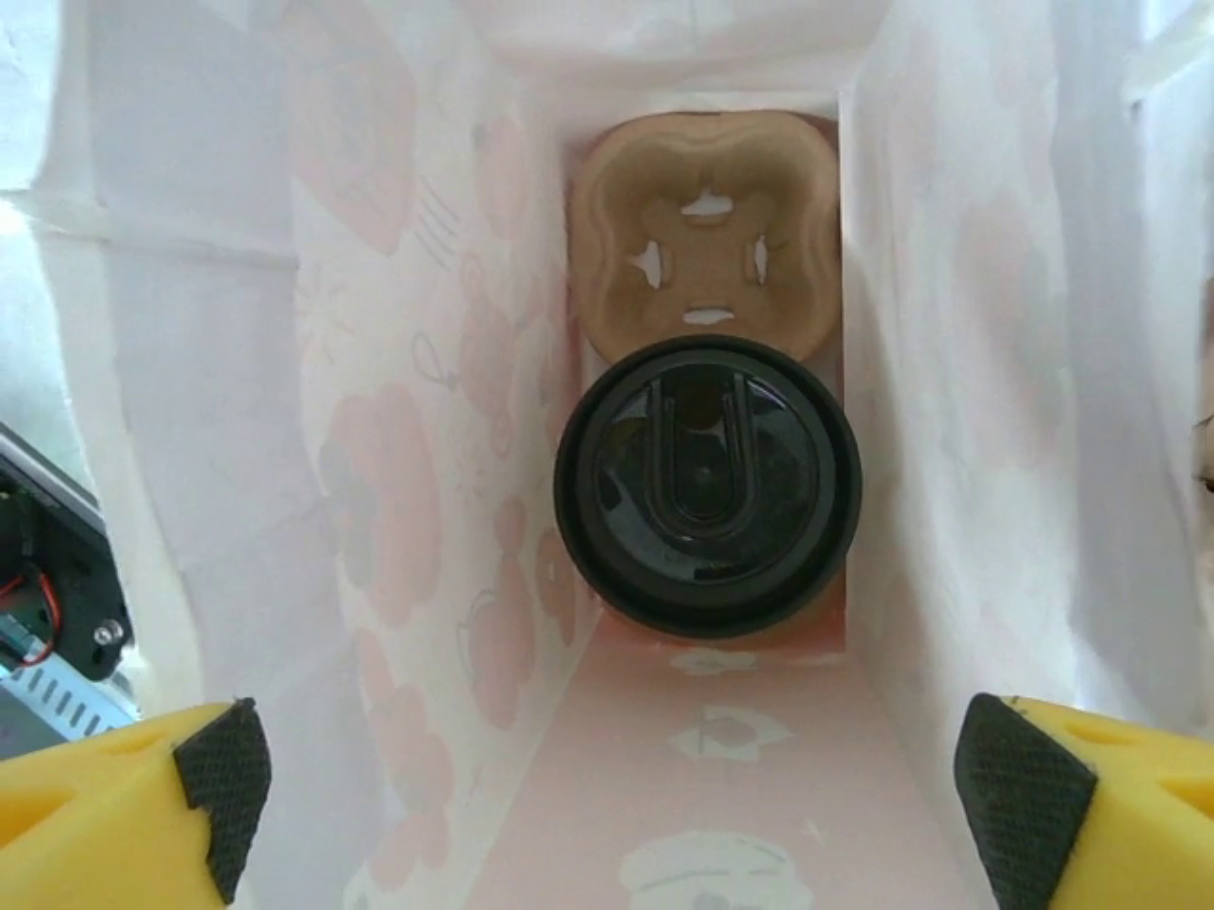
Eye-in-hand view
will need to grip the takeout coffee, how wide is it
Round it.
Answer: 8 cm
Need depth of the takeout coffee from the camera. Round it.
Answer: 20 cm
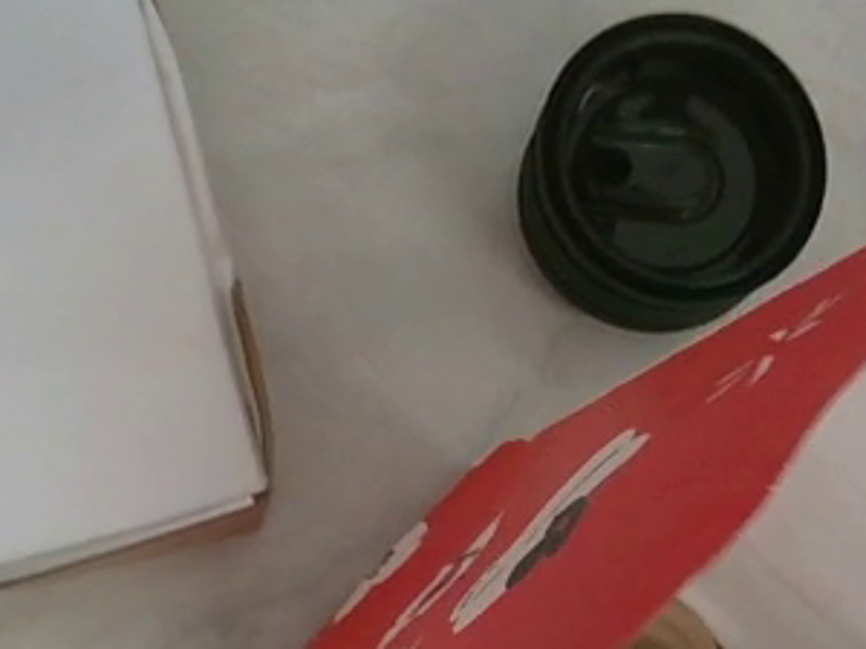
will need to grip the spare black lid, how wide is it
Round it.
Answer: 9 cm
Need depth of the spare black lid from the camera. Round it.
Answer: 36 cm
